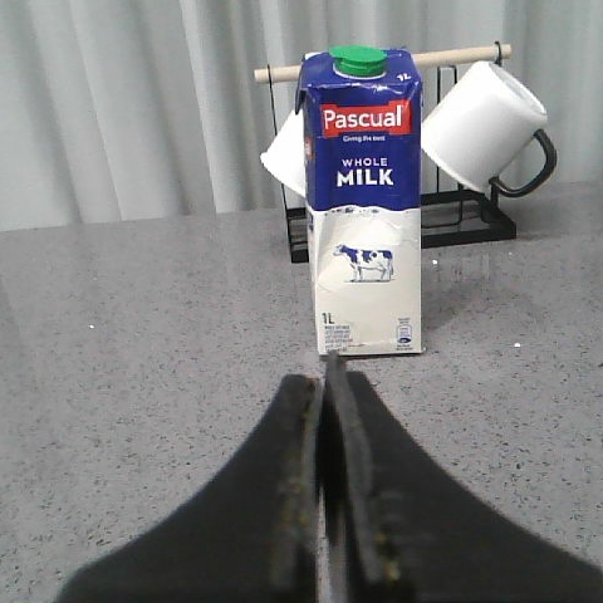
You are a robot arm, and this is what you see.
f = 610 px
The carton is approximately 7.2cm in width.
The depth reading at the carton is 36.7cm.
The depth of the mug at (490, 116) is 53.6cm.
